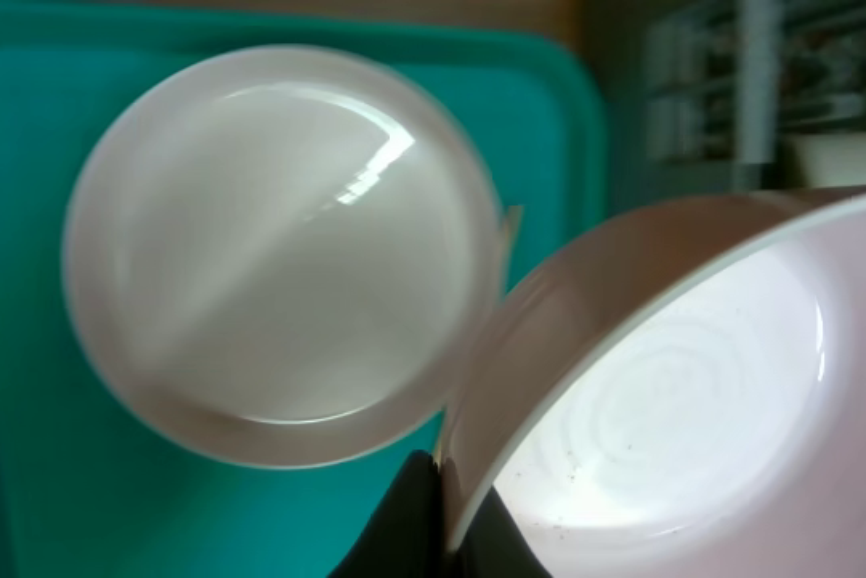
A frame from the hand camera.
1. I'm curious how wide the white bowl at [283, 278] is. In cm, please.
18.0 centimetres.
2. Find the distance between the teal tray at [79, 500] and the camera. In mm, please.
235 millimetres.
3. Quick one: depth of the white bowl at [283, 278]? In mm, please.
240 millimetres.
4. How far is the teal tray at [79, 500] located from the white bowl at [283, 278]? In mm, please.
137 millimetres.
